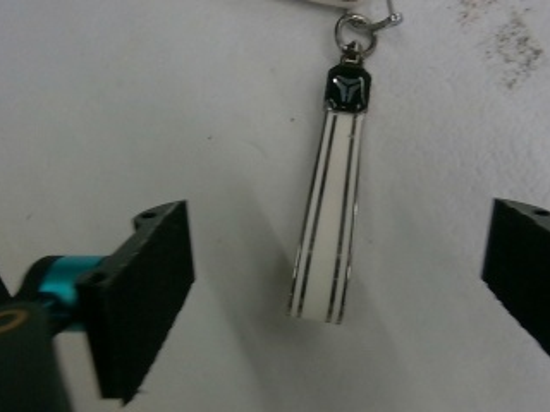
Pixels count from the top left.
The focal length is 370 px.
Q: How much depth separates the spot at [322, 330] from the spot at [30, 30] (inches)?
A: Approx. 1.0 inches
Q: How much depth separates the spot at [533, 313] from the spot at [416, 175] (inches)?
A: Approx. 2.1 inches
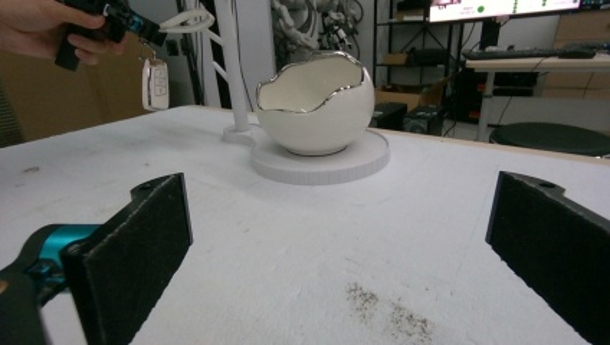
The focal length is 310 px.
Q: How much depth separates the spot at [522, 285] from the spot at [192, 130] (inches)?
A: Approx. 14.4 inches
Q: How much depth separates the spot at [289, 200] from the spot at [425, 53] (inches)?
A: Approx. 90.7 inches
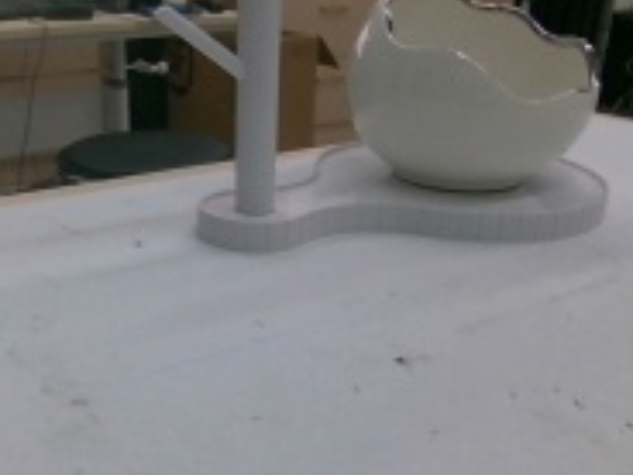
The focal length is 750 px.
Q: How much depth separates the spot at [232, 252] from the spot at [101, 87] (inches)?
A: Approx. 61.6 inches
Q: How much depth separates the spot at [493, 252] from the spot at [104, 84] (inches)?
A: Approx. 60.0 inches
